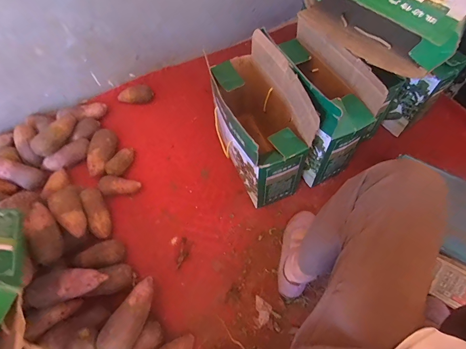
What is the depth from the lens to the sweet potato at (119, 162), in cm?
95.6
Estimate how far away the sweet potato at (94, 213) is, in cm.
85.7
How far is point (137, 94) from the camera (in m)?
1.084
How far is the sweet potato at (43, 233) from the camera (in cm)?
76.2
